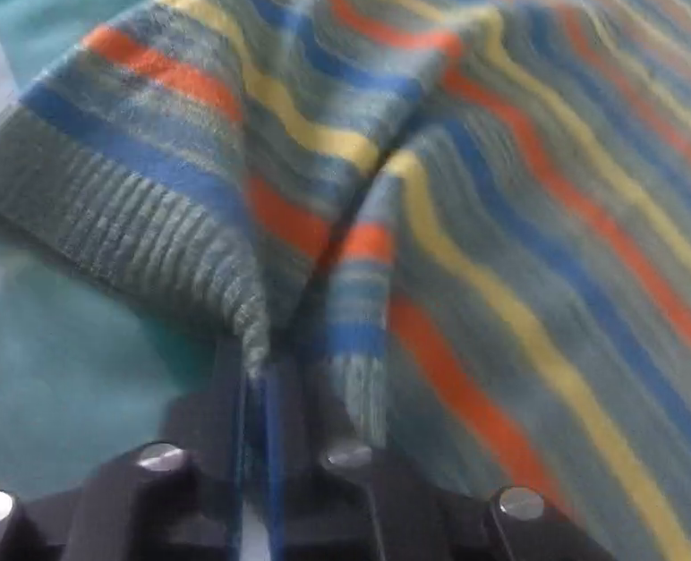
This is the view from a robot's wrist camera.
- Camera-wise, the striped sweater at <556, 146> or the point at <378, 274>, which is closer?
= point at <378, 274>
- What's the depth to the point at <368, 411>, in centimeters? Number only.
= 11.0
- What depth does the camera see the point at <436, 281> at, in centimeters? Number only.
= 14.0
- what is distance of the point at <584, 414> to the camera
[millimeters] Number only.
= 132
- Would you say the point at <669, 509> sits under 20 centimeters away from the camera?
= Yes.
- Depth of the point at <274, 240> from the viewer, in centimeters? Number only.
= 13.2
